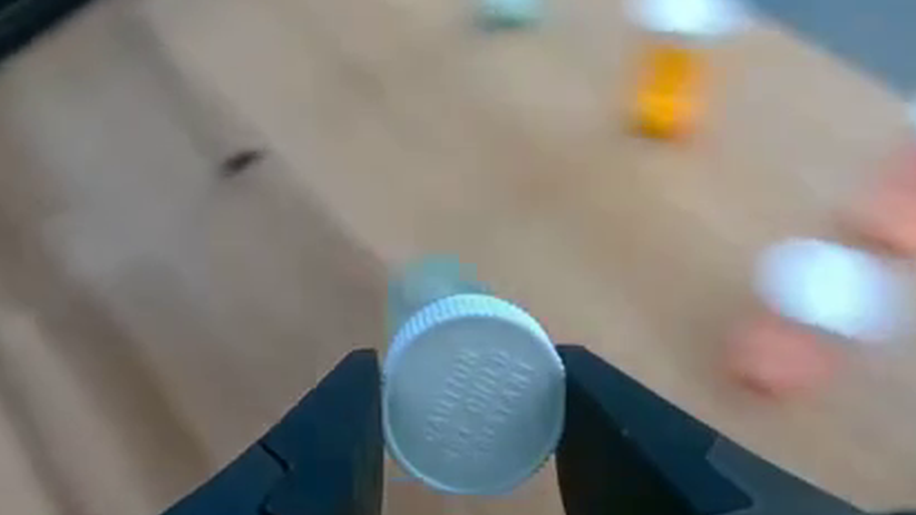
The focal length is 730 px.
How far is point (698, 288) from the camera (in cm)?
26.1
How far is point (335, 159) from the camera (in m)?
0.309
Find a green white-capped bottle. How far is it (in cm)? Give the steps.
Location: (471, 395)
Edge pixels: (384, 374), (564, 374)
Span in the image = 564 − 384 = 180 px
True span ≈ 2.4 cm
Depth = focal length × true span / span in the image = 730 × 2.4 / 180 = 9.7 cm
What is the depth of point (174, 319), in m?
0.452
